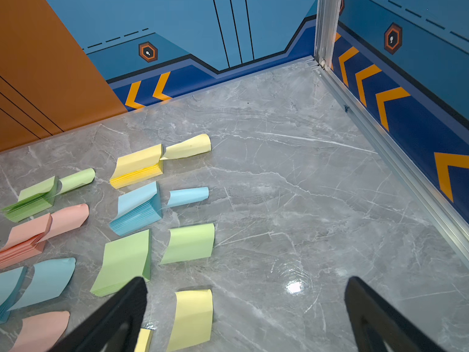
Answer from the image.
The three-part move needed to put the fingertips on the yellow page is 7.4 cm to the left, 20.2 cm down and 10.0 cm forward.
